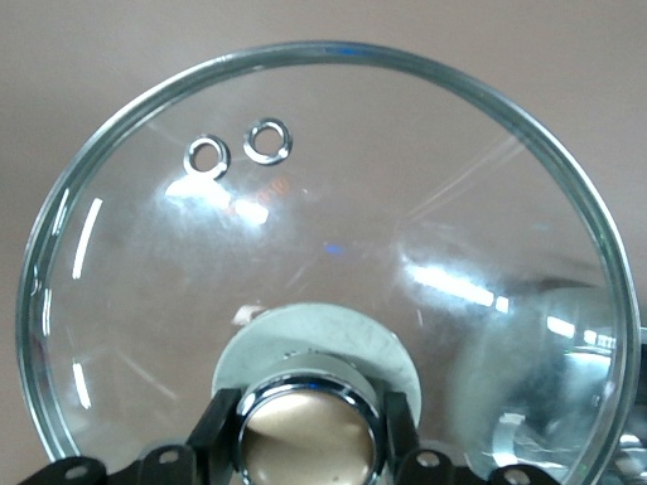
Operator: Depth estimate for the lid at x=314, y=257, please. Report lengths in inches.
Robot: 8.0 in
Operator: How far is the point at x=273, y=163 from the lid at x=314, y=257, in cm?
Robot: 4.2 cm
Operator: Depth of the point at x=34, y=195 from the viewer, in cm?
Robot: 55.5 cm
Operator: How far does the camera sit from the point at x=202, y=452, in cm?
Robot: 12.3 cm
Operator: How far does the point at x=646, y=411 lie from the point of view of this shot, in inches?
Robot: 16.3 in
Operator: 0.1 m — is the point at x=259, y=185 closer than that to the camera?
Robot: no
